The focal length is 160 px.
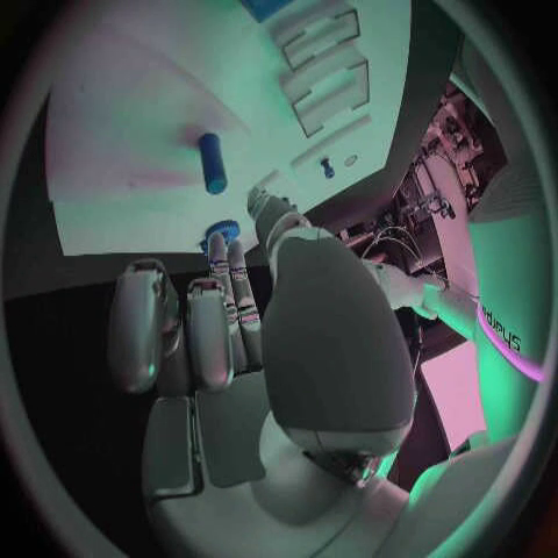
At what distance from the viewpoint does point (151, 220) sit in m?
0.152

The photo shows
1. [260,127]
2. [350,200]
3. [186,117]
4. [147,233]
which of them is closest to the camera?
[186,117]

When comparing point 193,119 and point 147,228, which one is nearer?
point 193,119

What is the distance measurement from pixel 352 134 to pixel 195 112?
0.561 ft

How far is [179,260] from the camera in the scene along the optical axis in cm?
30.0

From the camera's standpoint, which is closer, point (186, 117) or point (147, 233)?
point (186, 117)

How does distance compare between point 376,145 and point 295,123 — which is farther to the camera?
point 376,145

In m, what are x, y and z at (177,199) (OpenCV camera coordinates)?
(-0.110, -0.070, 0.148)

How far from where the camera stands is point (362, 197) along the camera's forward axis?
1.216 feet

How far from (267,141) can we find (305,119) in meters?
0.044

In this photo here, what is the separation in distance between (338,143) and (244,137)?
0.116 metres

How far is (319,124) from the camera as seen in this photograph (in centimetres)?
11.4

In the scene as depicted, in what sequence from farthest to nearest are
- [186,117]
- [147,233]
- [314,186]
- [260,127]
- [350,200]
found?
[350,200] → [314,186] → [147,233] → [260,127] → [186,117]

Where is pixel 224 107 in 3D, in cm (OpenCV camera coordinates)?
(-3.8, -10.1, 8.7)

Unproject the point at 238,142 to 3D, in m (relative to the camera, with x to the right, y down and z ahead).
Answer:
(-0.034, -0.099, 0.122)

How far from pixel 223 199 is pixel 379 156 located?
0.872ft

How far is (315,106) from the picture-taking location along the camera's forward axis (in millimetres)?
95

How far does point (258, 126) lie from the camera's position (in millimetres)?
114

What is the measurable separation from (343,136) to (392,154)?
0.529 ft

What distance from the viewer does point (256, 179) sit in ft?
0.594

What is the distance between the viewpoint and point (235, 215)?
9.46 inches

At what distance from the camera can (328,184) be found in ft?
0.819

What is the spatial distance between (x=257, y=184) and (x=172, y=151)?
11.2cm
